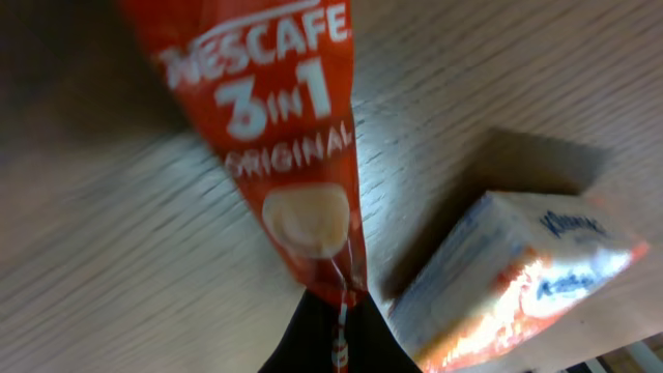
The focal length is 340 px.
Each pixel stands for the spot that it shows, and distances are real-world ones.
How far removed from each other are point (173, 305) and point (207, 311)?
0.039 feet

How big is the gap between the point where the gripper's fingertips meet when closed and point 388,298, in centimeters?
5.2

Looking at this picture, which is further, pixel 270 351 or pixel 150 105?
pixel 270 351

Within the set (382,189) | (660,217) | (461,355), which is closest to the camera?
(382,189)

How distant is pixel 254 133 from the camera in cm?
6.3

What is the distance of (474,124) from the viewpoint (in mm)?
85

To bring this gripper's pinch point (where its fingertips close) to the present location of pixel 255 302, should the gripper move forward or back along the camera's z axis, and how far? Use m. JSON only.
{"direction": "forward", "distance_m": 0.023}

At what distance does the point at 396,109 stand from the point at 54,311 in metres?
0.11

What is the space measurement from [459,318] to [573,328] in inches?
8.34

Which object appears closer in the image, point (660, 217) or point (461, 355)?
point (461, 355)

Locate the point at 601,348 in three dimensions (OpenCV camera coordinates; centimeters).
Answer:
(26.2, 15.7, 32.0)

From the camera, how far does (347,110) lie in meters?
0.07

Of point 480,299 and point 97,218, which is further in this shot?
point 480,299

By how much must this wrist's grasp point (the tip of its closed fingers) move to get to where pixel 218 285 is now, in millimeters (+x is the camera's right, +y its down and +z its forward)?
(-35, -3, 11)

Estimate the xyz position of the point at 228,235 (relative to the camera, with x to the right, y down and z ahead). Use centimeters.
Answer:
(-2.7, 1.4, 9.1)

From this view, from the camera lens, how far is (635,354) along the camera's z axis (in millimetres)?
1220

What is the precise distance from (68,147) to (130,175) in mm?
12

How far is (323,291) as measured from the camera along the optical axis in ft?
0.26

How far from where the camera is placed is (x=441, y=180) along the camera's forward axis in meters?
0.10

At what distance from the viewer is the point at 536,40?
2.86 inches

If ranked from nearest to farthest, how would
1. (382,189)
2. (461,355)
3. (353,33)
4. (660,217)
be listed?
(353,33), (382,189), (461,355), (660,217)

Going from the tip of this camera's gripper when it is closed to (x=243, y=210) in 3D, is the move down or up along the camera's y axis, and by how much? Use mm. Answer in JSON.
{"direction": "up", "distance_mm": 28}

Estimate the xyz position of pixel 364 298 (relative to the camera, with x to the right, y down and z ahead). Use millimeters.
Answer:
(9, 27, 81)

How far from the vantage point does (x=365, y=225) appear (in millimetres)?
102

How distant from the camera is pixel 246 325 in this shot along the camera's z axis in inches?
5.03
